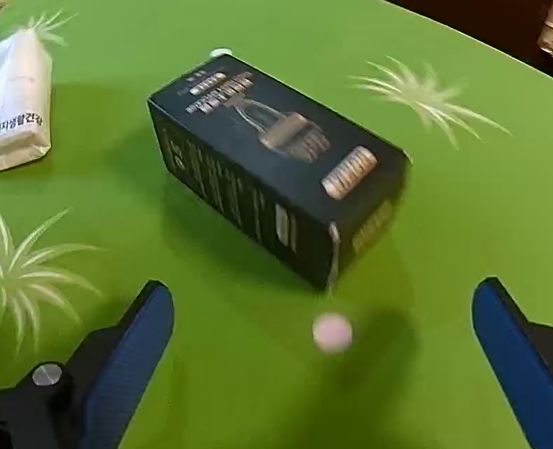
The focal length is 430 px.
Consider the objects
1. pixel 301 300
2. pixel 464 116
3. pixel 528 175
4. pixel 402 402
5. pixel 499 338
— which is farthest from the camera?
pixel 464 116

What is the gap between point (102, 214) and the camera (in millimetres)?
156

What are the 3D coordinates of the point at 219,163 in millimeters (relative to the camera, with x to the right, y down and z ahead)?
(-17, -18, 124)

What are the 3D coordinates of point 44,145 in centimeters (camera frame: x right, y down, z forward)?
(-10.0, -3.0, 16.2)

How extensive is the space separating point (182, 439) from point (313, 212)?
0.248 feet

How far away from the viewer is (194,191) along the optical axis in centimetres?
15.6

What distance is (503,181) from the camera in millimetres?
161

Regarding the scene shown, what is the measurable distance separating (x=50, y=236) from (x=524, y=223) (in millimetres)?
184

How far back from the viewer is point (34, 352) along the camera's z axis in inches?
4.90

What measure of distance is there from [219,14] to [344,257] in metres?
0.189

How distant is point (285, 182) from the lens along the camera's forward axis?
113 millimetres

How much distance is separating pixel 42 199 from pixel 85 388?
11.2 centimetres

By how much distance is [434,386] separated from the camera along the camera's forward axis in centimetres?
11.8

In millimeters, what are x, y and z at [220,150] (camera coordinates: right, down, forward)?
(-16, -21, 120)

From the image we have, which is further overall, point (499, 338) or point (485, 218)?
point (485, 218)

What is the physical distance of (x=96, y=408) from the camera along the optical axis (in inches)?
2.87

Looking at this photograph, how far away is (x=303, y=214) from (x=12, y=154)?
0.441 ft

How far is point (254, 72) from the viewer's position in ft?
0.459

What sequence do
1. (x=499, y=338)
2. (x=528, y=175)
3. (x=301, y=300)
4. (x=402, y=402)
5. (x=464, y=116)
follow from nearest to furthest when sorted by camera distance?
(x=499, y=338), (x=402, y=402), (x=301, y=300), (x=528, y=175), (x=464, y=116)

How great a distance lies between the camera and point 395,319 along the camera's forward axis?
0.131m

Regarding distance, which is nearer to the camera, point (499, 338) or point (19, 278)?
point (499, 338)

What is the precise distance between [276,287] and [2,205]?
4.85 inches

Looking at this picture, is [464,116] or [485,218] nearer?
[485,218]
